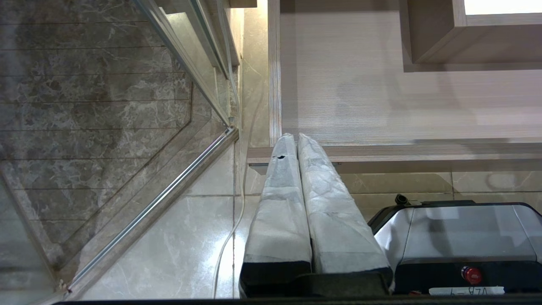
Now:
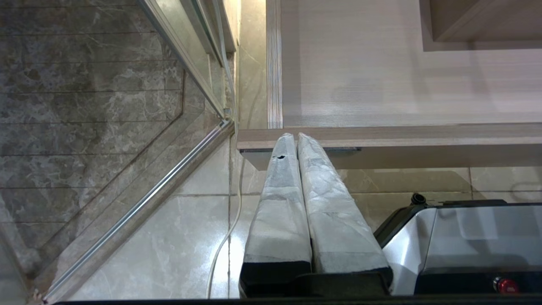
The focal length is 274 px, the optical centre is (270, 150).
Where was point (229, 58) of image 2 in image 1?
[234, 71]
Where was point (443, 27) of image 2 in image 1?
[420, 52]
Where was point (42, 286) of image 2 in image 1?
[66, 277]
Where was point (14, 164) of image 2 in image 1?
[39, 167]
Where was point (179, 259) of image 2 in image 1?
[189, 253]
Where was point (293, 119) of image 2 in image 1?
[290, 130]
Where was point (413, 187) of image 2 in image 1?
[400, 188]
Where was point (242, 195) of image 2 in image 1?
[245, 195]
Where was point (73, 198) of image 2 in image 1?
[92, 198]
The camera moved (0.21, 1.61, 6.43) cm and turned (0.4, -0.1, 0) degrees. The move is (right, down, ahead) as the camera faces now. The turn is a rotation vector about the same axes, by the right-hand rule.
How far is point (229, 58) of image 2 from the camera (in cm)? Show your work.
Match in image 1: (234, 71)
Lens distortion: small
Without the rotation = (234, 71) rotated by (-0.4, 0.1, 0) degrees = (235, 73)
Shift in y = 73 − 58 = 15 px
Pixels from centre = 73 − 150 = -77 px
Depth = (focal length × move down − pixels from centre × move ahead) ÷ shift = (274 × 1.61 − (-77) × 6.43) ÷ 15 = (441.14 − (-495.11)) ÷ 15 = 936.25 ÷ 15 = 62.4 cm
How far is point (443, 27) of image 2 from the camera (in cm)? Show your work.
Match in image 1: (420, 52)
Lens distortion: small
Without the rotation = (420, 52) rotated by (-0.4, 0.1, 0) degrees = (420, 54)
Shift in y = 54 − 27 = 27 px
Pixels from centre = 54 − 150 = -96 px
Depth = (focal length × move down − pixels from centre × move ahead) ÷ shift = (274 × 1.61 − (-96) × 6.43) ÷ 27 = (441.14 − (-617.28)) ÷ 27 = 1058.42 ÷ 27 = 39.2 cm
